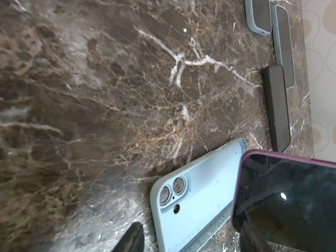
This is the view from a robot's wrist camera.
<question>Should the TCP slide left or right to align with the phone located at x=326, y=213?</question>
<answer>right</answer>
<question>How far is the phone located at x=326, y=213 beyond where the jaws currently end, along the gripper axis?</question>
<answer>about 1.0 in</answer>
